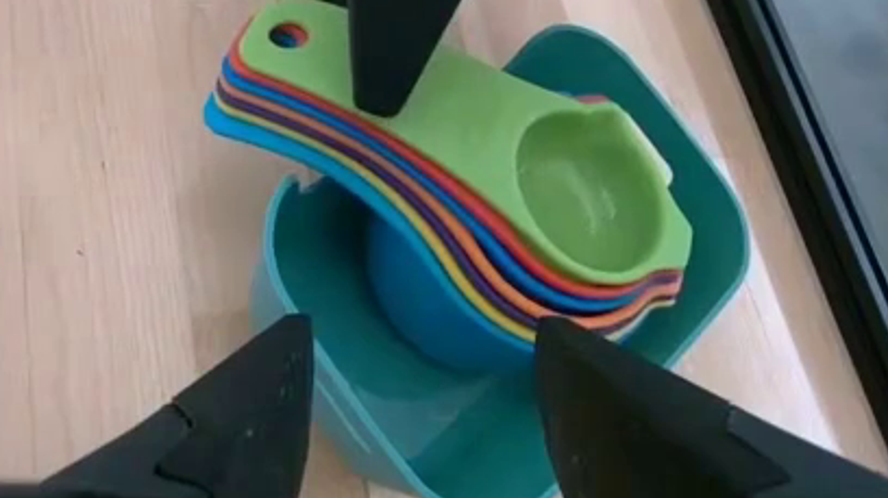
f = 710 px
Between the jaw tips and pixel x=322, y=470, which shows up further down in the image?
Pixel x=322, y=470
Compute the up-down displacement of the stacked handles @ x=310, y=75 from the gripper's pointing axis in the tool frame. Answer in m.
0.030 m up
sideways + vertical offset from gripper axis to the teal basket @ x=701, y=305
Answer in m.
0.098 m to the right and 0.041 m down
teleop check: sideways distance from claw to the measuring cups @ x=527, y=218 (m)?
0.034 m to the right
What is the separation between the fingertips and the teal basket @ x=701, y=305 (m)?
0.146 m
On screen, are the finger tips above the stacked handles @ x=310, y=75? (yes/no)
No
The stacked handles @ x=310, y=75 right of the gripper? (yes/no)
No
